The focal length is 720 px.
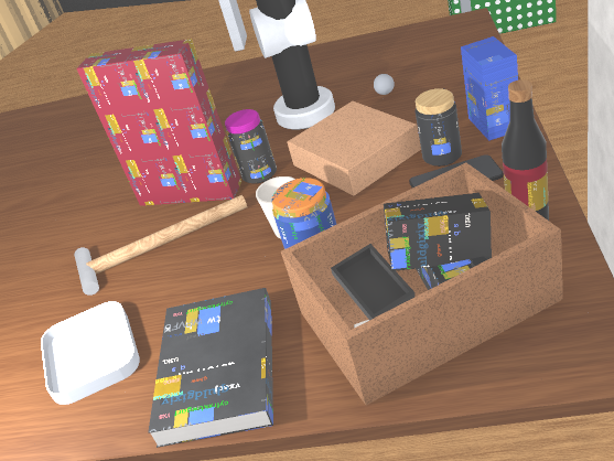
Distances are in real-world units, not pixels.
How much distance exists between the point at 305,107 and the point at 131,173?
0.38 metres

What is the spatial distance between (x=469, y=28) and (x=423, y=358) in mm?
1005

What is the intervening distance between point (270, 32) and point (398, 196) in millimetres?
508

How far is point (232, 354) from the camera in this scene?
3.198ft

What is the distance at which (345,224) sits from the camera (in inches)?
39.11

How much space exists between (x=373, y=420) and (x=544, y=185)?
0.42 m

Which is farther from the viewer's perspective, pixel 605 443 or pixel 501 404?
pixel 605 443

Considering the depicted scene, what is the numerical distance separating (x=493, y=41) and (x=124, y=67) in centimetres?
63.3

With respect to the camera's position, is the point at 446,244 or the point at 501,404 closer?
the point at 501,404

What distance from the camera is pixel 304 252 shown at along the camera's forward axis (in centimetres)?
98.4

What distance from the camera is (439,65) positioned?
154.6 cm

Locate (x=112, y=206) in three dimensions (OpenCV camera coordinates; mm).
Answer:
(-381, -46, 1407)

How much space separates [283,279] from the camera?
1119 millimetres

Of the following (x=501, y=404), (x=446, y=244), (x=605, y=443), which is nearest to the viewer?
(x=501, y=404)

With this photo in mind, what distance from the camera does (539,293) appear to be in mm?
931

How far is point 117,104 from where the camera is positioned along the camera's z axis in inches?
48.79

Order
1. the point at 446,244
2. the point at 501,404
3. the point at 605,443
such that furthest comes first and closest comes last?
the point at 605,443 > the point at 446,244 > the point at 501,404

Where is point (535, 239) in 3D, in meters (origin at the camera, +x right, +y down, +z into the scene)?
(0.278, 0.011, 0.882)

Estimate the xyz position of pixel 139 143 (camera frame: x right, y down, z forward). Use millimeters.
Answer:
(-301, -155, 1287)

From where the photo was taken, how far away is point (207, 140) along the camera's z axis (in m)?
1.25

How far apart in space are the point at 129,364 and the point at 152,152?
0.43 meters

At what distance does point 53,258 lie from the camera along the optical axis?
131.4cm
